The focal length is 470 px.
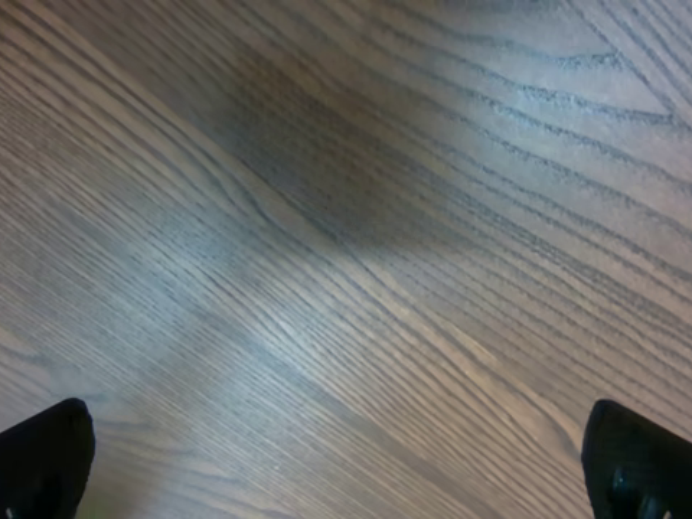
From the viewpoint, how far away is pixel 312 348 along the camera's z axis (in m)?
0.233

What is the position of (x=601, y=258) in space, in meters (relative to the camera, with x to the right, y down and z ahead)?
(0.109, 0.000, 0.202)

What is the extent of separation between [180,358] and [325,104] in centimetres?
15.0

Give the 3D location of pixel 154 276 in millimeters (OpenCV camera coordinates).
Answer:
(-93, 8, 223)

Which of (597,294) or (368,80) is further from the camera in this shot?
(597,294)

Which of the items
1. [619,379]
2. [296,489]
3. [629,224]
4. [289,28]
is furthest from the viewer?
[296,489]

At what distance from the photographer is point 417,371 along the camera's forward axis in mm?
234

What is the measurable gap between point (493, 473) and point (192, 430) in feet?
0.559

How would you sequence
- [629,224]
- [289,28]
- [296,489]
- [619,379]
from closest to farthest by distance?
[289,28] → [629,224] → [619,379] → [296,489]

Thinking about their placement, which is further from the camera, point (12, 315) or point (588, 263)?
point (12, 315)

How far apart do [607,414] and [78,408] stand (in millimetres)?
100

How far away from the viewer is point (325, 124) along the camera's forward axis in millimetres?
188

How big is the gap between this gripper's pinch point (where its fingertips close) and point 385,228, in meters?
0.121

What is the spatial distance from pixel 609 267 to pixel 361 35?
0.463 feet

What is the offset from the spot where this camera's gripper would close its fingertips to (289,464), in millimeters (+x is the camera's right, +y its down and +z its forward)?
(-29, 85, 174)

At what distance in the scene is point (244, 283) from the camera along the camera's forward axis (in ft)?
0.725

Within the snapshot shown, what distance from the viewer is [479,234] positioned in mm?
202

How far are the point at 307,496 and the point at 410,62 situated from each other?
0.244 metres

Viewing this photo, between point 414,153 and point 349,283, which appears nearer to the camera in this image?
point 414,153

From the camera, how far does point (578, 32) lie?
168mm

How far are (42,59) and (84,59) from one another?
18 mm

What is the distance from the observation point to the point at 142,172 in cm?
20.2

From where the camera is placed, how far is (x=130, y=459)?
279mm

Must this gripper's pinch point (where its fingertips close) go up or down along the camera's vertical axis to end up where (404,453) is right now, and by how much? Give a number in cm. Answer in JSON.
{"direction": "down", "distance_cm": 7.3}

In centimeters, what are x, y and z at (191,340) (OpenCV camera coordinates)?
(-8.0, 4.2, 23.7)

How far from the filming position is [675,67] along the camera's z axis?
17.0cm

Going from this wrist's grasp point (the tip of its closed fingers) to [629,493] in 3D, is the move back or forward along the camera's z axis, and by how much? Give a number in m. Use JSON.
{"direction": "back", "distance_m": 0.017}
